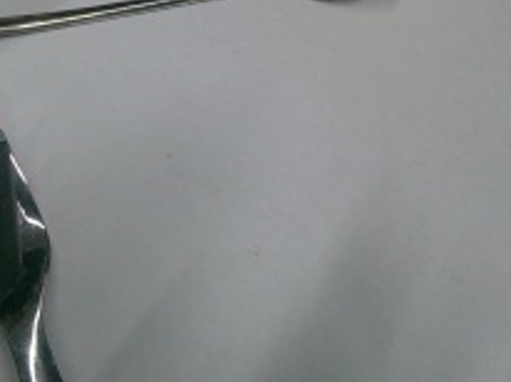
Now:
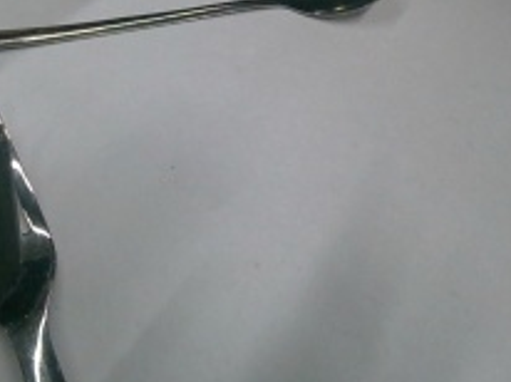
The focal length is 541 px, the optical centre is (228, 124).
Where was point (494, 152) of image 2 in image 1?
[501, 134]
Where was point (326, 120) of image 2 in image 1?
[327, 104]
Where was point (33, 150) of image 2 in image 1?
[27, 140]
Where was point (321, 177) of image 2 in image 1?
[322, 163]
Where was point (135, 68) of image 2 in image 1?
[130, 54]
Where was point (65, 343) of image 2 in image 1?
[60, 336]
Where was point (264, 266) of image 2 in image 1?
[263, 255]
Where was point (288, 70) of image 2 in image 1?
[288, 54]
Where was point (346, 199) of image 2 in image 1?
[347, 185]
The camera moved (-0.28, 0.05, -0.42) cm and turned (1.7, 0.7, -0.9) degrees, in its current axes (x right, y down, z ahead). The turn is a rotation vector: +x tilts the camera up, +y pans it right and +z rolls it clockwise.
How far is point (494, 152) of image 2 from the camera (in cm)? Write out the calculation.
Same point in image 1: (501, 134)
Lens distortion: small
Corrected for the turn = (501, 134) rotated by (-1.7, -0.7, 0.9) degrees = (493, 154)
Parallax in y = 154 - 152 = 2 px, too small to triangulate
Depth ≈ 19.1 cm
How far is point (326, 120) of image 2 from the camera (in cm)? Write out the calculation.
Same point in image 1: (327, 104)
Lens distortion: small
Corrected for the turn = (327, 104) rotated by (-1.7, -0.7, 0.9) degrees = (320, 122)
Parallax in x = 320 - 326 = -6 px, too small to triangulate
Depth ≈ 19.0 cm
